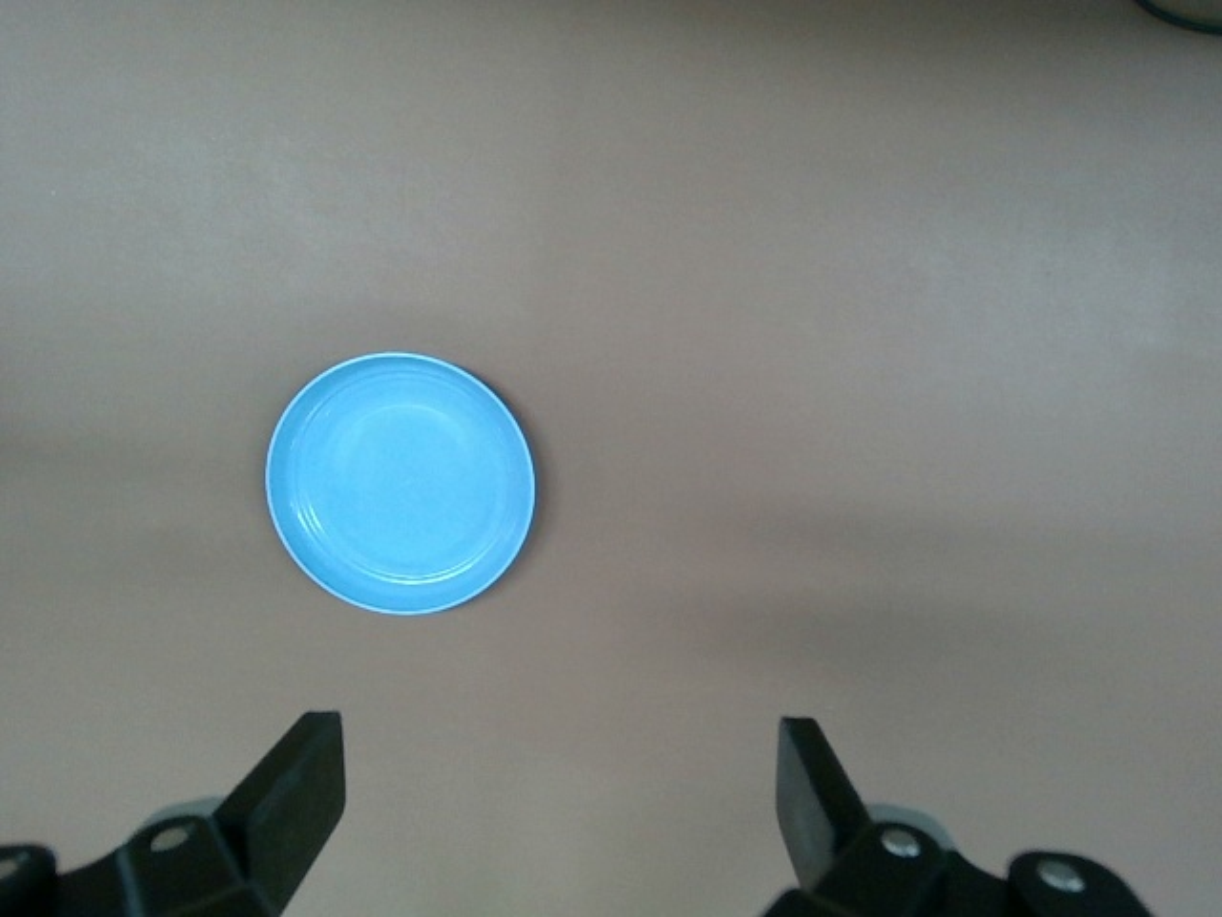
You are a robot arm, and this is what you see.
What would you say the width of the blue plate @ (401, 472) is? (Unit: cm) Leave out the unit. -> 20.0
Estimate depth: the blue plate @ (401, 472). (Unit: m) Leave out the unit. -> 0.566
